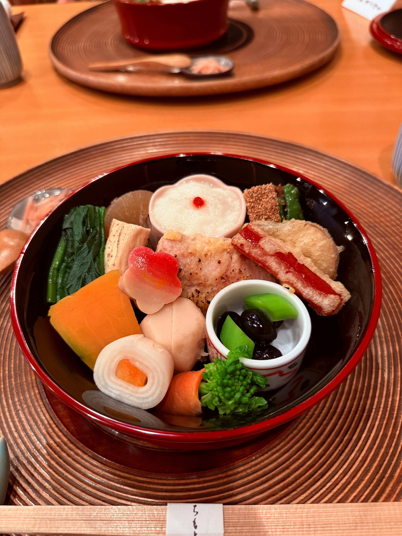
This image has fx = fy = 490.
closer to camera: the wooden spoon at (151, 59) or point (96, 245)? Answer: point (96, 245)
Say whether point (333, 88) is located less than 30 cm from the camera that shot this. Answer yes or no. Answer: no
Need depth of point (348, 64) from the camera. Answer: 54 cm
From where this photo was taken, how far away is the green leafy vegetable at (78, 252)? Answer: 30 cm
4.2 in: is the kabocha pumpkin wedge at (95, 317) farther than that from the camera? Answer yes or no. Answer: yes
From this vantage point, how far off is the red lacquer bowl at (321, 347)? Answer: 27 cm
